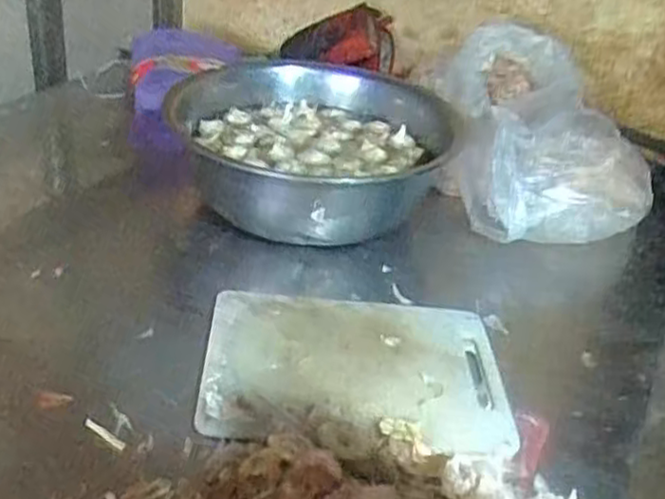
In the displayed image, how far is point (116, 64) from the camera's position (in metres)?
1.48

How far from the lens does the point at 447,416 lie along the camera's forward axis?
0.78 m

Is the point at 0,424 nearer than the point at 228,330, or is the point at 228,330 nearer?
the point at 0,424

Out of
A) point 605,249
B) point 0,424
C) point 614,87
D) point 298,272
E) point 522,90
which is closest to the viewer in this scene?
point 0,424

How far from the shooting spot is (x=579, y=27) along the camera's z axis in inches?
64.96

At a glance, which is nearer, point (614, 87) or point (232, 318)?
point (232, 318)

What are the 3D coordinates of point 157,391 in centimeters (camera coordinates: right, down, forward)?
(-19.6, 15.8, 78.3)

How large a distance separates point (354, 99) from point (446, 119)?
174mm

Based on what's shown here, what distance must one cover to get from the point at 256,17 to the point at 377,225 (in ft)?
2.69

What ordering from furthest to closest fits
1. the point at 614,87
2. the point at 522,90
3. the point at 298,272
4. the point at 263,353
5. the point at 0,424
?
the point at 614,87 > the point at 522,90 > the point at 298,272 > the point at 263,353 > the point at 0,424

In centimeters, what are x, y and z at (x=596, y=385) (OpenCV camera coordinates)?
(32.1, 16.6, 88.4)

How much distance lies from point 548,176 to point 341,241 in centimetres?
34.3

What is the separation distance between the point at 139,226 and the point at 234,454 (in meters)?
0.45

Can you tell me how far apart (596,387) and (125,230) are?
675 millimetres

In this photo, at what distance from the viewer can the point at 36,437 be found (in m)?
0.70

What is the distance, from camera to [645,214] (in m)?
1.22

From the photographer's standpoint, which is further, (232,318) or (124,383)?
(232,318)

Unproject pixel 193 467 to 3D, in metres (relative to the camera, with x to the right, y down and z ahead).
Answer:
(-0.134, 0.211, 0.684)

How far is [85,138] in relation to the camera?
4.466 ft

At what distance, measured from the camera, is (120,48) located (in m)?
1.49

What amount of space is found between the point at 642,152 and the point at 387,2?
693 mm

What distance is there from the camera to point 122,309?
2.834 feet

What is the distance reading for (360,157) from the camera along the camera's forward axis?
3.596 ft
